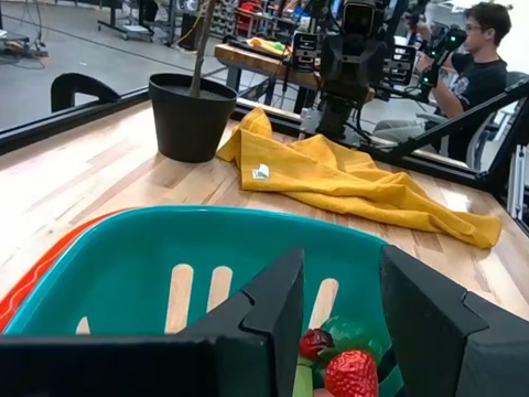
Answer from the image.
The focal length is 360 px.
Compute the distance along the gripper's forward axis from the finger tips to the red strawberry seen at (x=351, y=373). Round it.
6 cm or so.

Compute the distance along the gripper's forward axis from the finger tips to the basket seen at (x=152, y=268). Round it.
11 cm or so.

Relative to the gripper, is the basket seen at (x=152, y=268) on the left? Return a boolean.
true

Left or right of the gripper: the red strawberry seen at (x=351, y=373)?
Should be right.

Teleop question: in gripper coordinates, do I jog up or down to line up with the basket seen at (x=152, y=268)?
The gripper should go down.

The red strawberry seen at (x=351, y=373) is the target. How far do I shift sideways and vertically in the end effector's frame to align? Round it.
Shift 1 cm right and 11 cm down.

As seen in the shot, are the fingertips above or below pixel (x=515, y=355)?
In the shot, the fingertips are above pixel (x=515, y=355).

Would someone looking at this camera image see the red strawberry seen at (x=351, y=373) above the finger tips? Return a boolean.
False.

